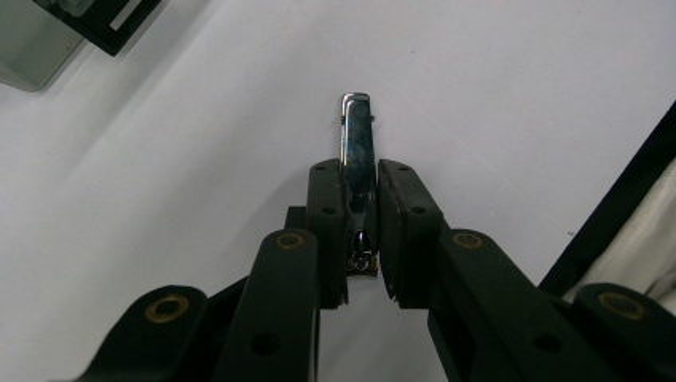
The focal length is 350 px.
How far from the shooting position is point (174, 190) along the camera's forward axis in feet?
0.357

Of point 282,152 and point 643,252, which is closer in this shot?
point 282,152

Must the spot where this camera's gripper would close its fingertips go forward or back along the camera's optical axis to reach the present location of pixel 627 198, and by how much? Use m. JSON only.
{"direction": "forward", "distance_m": 0.066}

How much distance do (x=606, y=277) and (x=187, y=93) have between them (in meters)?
0.199

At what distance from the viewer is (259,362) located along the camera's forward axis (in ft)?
0.147

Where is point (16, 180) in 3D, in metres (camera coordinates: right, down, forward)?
(-0.100, -0.003, 0.107)

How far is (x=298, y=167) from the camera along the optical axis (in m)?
0.111

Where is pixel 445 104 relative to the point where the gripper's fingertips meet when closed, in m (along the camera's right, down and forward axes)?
(0.025, -0.031, 0.002)

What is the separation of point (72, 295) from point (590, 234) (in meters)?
0.217

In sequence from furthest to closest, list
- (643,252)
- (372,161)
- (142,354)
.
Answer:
(643,252), (372,161), (142,354)

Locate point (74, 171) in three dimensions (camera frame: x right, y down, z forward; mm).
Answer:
(-83, -6, 107)

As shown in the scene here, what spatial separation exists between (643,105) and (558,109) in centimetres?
3.0

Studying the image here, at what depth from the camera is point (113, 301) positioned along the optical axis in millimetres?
107

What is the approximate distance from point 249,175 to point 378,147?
42 mm

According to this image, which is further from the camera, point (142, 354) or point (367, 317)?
point (367, 317)

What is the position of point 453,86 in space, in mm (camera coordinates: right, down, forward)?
(38, -35, 114)

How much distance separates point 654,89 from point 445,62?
0.239ft

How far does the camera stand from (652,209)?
172mm

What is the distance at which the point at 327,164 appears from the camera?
10.3cm

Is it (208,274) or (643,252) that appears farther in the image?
(643,252)

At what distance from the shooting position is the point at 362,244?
98 millimetres

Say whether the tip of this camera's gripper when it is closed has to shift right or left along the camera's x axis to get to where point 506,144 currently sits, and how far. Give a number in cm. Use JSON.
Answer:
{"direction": "right", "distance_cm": 4.6}

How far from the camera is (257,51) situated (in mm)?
111

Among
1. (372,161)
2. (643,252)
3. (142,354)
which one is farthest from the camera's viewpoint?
(643,252)

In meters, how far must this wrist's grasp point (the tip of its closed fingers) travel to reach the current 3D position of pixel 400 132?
0.023

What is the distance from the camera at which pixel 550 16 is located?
4.56 inches

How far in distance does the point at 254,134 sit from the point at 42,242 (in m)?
0.074
